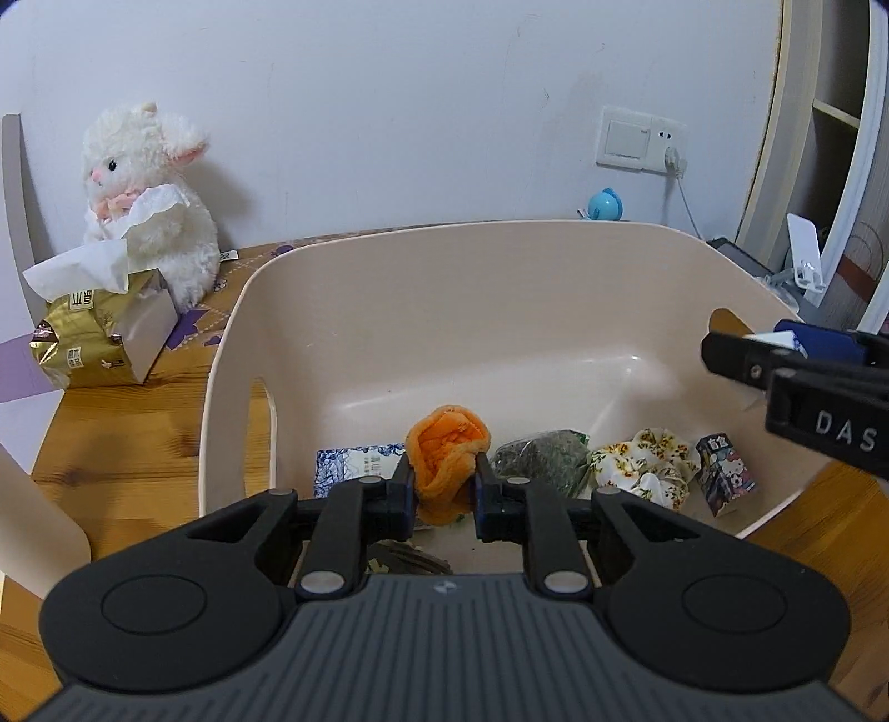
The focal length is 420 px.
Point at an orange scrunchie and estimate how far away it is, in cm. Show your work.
Position in the image: (444, 444)
Edges: (422, 521), (459, 406)
Span in the image = sqrt((459 - 422)^2 + (521 - 406)^2) = 121 px
Real span: about 4.2 cm
Depth = focal length * real span / span in the image = 420 * 4.2 / 121 = 14.6 cm
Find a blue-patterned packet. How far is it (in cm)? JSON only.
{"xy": [355, 461], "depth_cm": 21.8}
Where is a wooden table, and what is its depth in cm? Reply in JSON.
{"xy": [111, 444], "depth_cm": 23.8}
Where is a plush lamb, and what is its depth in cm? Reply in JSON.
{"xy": [149, 194], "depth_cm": 29.5}
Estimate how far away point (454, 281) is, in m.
0.25
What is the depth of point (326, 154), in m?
0.43
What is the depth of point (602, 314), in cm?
29.3
